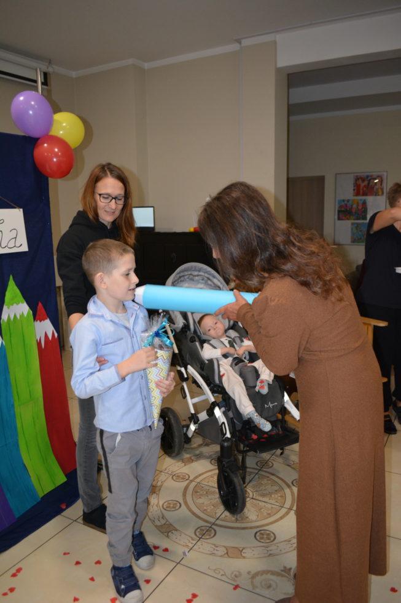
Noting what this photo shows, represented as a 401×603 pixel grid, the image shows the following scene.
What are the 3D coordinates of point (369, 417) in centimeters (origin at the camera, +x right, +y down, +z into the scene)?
(51, 34, 131)

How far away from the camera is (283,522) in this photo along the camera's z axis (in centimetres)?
217

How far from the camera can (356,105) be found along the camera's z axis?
720cm

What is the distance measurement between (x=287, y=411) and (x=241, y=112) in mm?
3232

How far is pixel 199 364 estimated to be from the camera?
256 centimetres

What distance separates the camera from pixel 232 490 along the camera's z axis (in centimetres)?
221

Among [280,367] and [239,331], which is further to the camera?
[239,331]

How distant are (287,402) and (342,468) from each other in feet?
3.93

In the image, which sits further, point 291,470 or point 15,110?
point 291,470

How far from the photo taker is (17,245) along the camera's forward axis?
2119 millimetres

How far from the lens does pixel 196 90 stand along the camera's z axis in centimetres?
506

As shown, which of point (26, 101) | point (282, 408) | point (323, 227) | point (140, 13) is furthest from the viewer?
point (323, 227)

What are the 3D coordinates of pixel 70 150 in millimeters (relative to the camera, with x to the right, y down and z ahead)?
(-658, -762, 2217)

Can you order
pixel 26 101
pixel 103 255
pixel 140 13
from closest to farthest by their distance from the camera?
pixel 103 255, pixel 26 101, pixel 140 13

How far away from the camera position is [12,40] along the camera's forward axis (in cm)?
451

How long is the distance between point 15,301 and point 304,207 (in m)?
7.23

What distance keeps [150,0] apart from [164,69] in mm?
1516

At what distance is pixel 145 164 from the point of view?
5496 millimetres

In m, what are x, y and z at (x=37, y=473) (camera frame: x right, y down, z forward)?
(-0.85, 0.89, 2.28)

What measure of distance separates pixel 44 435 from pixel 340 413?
1660mm

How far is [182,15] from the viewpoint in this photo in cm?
402

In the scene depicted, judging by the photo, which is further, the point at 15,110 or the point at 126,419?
the point at 15,110

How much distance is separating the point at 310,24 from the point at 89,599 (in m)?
4.89
